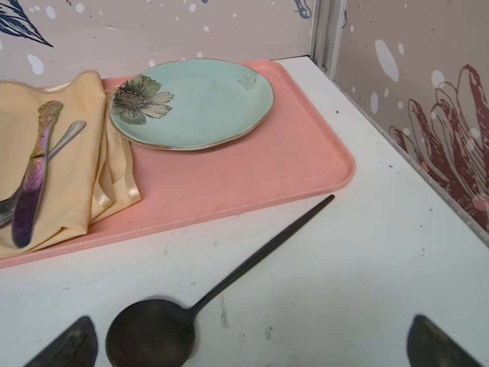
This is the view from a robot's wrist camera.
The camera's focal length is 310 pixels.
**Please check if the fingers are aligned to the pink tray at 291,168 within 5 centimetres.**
Nope.

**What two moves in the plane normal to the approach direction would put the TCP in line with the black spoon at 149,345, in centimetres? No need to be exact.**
Left by 6 centimetres and down by 9 centimetres.

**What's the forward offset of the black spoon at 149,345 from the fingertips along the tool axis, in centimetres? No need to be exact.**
6 centimetres.

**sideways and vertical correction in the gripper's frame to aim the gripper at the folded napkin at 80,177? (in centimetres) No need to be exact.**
Left by 16 centimetres and down by 5 centimetres.

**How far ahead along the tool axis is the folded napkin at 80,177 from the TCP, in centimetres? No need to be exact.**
18 centimetres.

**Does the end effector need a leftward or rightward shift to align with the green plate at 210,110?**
Left.

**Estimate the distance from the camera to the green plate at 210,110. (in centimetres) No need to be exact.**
39 centimetres.

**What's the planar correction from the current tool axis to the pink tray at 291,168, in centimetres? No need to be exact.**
Right by 4 centimetres and down by 7 centimetres.

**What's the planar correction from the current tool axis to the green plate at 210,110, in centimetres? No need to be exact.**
Left by 5 centimetres and down by 4 centimetres.

